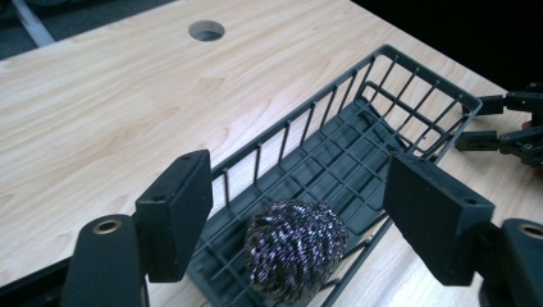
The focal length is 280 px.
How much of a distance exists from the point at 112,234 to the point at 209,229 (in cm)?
14.1

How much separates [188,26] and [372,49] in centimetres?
26.3

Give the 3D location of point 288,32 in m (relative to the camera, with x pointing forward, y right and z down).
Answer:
(0.401, 0.027, -0.175)

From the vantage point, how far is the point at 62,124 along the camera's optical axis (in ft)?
0.90

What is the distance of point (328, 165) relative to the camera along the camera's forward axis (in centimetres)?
24.3

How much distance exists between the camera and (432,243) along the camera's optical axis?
0.07m

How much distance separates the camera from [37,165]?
9.81 inches

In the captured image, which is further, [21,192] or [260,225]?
[21,192]

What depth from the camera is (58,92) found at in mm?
296

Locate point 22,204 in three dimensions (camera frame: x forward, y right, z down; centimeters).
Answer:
(23.0, -20.7, 4.3)

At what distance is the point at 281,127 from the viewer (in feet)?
0.59

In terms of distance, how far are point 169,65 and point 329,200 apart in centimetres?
24.9

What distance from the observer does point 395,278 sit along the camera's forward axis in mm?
232

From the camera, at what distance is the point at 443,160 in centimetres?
30.6

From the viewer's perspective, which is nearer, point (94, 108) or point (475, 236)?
point (475, 236)

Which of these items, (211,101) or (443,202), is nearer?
(443,202)

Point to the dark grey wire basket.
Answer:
(359, 137)

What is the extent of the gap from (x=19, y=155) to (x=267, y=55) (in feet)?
0.94
